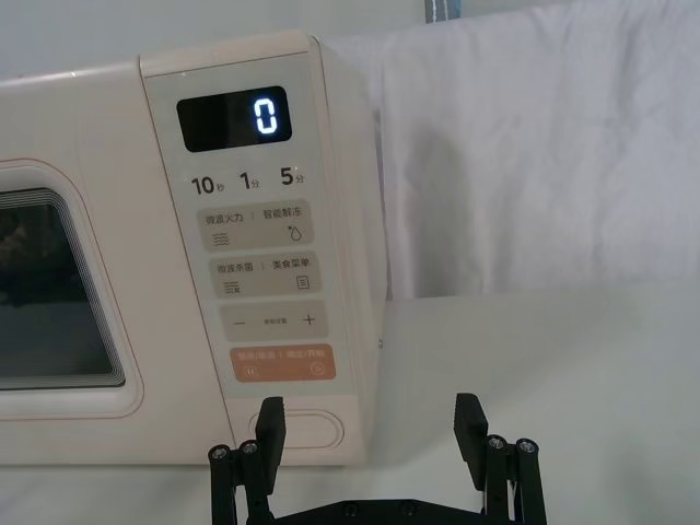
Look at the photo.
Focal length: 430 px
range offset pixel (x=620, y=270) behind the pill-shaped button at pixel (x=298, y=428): 295 mm.
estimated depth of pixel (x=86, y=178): 215 mm.
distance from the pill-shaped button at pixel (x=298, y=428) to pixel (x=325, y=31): 593 mm.
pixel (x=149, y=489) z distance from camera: 278 mm.
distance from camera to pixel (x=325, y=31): 642 mm.
